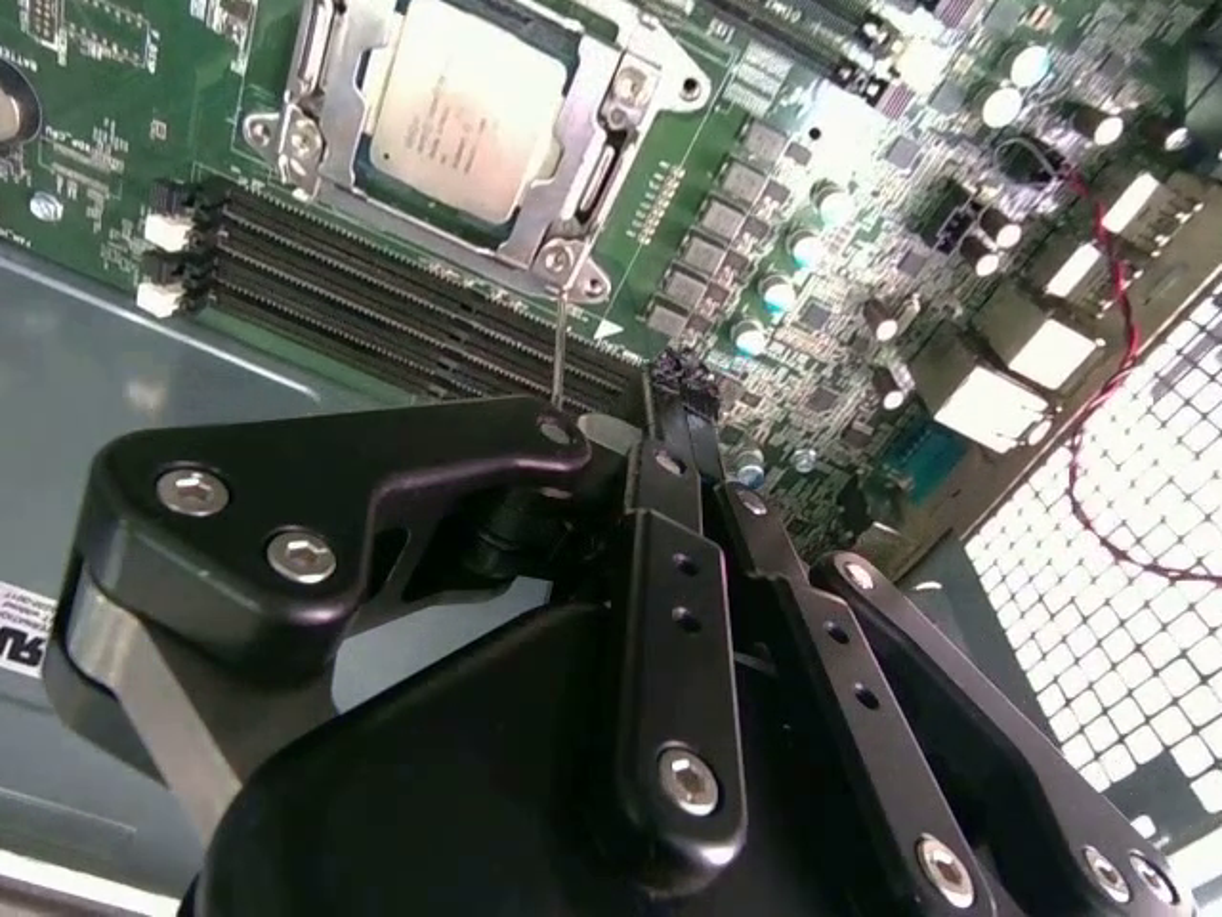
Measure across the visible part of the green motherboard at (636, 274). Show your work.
Physical span ≈ 26.7 cm
Edges: (83, 274), (1062, 274)
Span in the image = 1062 - 83 = 979 px
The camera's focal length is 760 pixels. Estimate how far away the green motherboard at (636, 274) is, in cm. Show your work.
Depth = focal length · physical span / span in the image = 760 · 26.7 / 979 = 20.7 cm
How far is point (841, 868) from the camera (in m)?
0.069
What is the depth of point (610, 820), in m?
0.061
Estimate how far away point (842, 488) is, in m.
0.239
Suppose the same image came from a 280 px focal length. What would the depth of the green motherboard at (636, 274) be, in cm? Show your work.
Depth = focal length · physical span / span in the image = 280 · 26.7 / 979 = 7.6 cm
